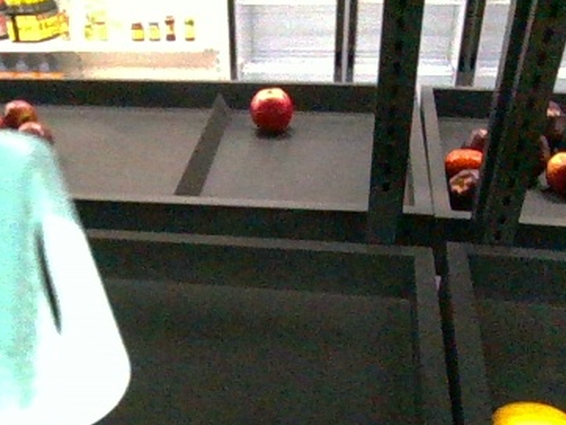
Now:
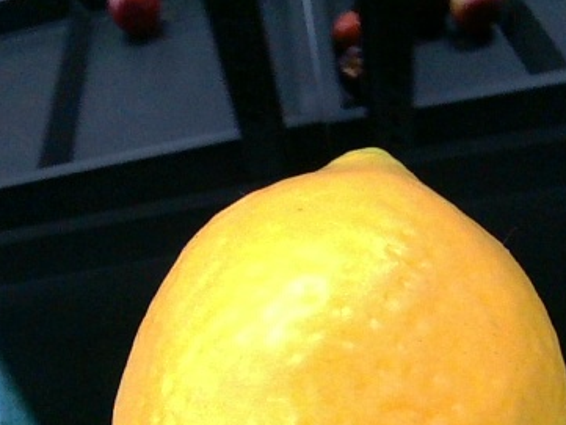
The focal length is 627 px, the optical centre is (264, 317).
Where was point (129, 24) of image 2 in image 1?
[264, 120]
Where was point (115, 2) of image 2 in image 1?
[257, 102]
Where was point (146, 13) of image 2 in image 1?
[281, 116]
